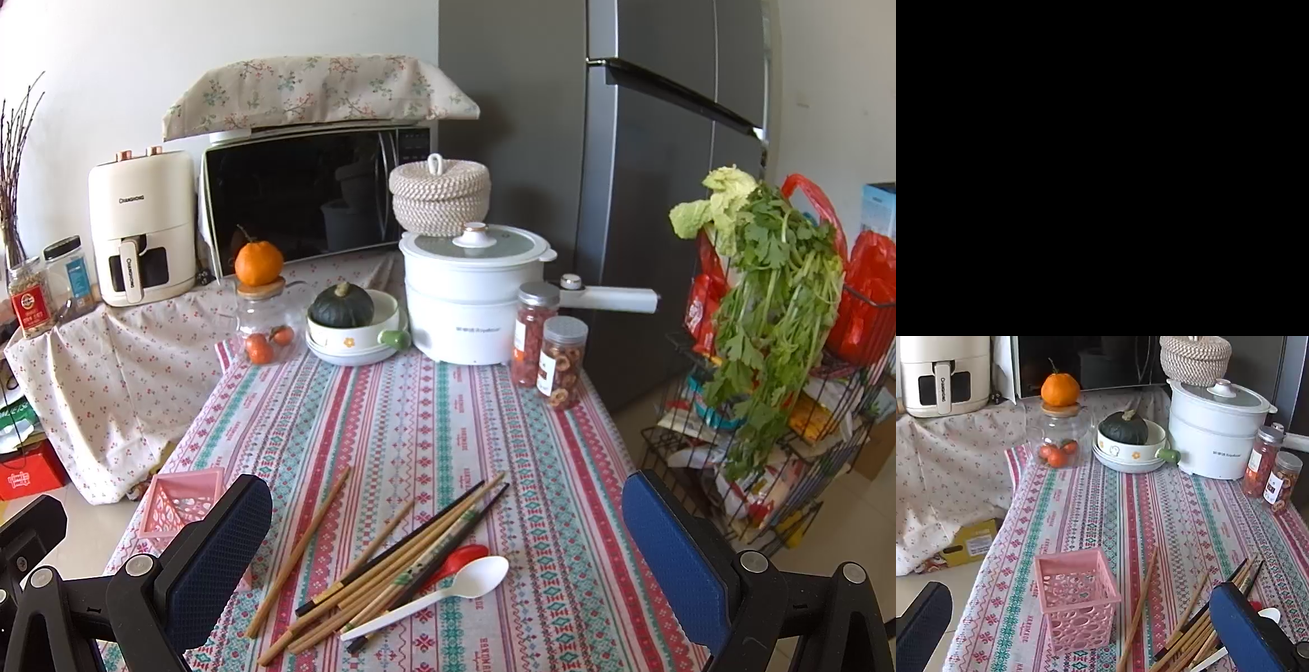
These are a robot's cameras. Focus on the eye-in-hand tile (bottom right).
What's the camera depth reading for the single wooden chopstick @ x=1136, y=617? Roughly is fine.

Maybe 382 millimeters.

Does the cream air fryer @ x=944, y=357 appear deeper in the image than the point at x=959, y=546? (yes/no)

no

Seen from the camera, which is farther off, the point at x=1296, y=571 or the microwave @ x=1087, y=349?

I think the microwave @ x=1087, y=349.

